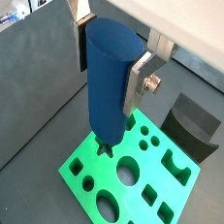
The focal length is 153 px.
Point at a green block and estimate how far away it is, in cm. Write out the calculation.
Position in the image: (85, 175)
Endpoints: (93, 222), (171, 141)
Apparent size = √((171 − 93)² + (222 − 141)²) = 112 px
Physical size ≈ 23.2 cm
Distance from the camera = focal length × physical size / apparent size = 153 × 23.2 / 112 = 31.7 cm
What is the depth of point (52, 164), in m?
0.397
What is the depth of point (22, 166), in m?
0.393
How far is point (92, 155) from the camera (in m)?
0.356
